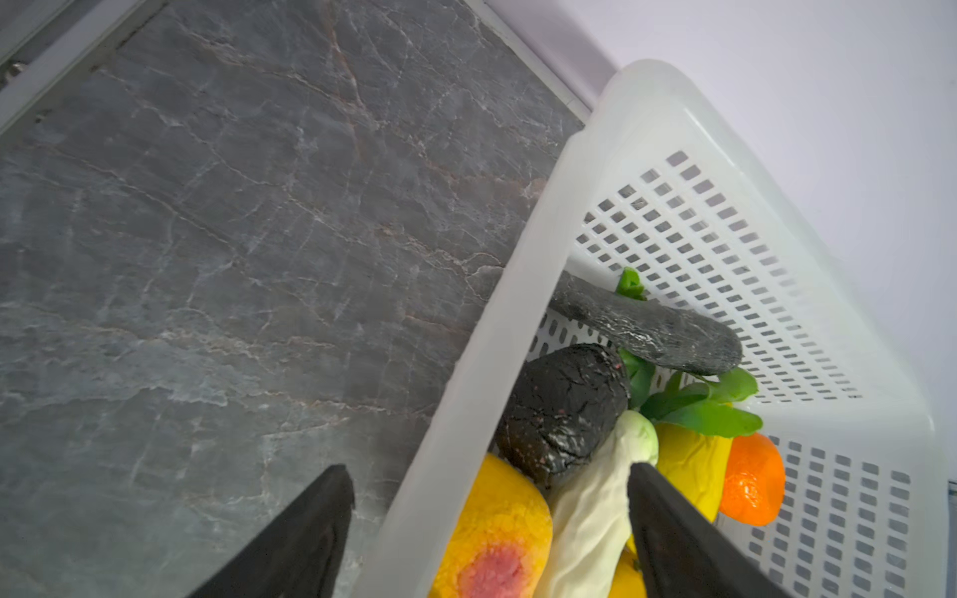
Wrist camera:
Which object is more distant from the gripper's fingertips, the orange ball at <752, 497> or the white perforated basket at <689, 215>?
The orange ball

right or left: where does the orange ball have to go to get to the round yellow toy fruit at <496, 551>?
Left

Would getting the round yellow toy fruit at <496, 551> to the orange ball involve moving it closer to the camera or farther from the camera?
Farther

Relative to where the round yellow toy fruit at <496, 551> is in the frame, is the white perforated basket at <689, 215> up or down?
Up

